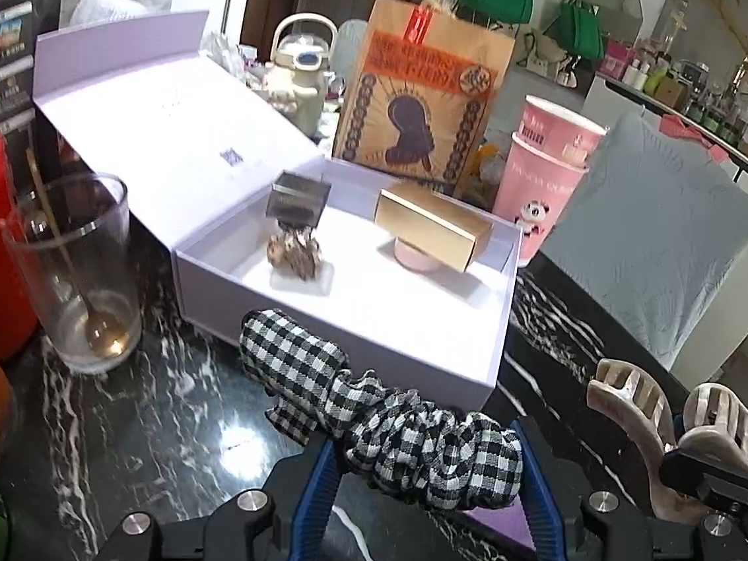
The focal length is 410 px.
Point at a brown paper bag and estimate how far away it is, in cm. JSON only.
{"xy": [422, 90], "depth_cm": 37.3}
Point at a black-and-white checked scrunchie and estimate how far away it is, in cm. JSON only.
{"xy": [385, 433], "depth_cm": 9.7}
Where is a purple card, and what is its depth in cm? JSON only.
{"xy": [504, 522], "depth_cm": 20.5}
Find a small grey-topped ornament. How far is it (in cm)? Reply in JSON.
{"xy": [296, 231], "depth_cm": 31.1}
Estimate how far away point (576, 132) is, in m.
0.331
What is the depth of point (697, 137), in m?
1.138
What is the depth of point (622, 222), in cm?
85.3
